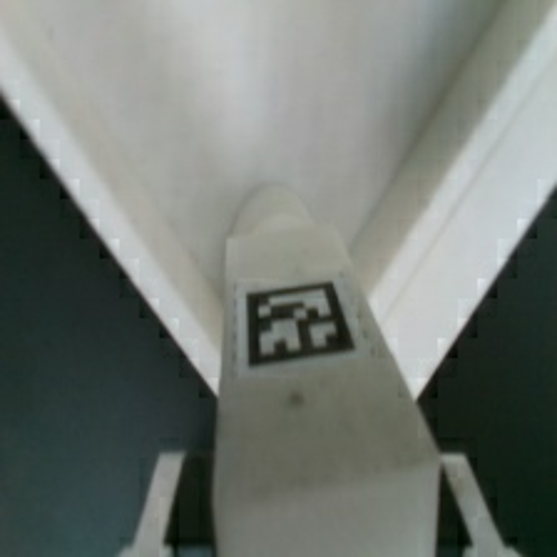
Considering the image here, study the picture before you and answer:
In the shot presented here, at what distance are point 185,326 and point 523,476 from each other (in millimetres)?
159

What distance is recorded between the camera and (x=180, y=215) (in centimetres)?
13.5

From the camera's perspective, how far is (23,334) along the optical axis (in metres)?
0.14

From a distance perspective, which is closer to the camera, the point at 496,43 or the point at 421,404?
the point at 496,43

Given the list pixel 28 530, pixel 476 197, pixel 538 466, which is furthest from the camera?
pixel 538 466

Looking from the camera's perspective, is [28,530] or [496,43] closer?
[496,43]

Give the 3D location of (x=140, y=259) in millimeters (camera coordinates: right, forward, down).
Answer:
(-39, 109, -2)

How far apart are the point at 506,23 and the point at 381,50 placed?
40mm

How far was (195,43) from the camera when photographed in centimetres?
12.6

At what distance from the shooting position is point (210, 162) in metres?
0.13

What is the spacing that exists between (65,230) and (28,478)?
59 mm

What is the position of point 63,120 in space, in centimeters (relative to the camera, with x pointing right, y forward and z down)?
(-5.6, 10.1, -2.2)

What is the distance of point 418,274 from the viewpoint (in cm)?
12.2

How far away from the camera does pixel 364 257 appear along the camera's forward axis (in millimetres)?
135

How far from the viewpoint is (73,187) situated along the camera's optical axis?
10.3 centimetres

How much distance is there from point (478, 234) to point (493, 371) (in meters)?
0.06

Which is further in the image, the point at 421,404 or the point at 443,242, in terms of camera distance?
the point at 421,404

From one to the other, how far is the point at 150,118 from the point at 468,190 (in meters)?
0.10

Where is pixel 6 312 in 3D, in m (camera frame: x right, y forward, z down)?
(-0.096, 0.136, 0.007)

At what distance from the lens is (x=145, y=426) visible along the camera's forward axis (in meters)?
0.15

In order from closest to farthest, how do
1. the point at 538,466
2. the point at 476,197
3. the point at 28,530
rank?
the point at 476,197
the point at 28,530
the point at 538,466

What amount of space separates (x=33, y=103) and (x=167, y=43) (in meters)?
0.04

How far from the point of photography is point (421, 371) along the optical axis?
0.13m
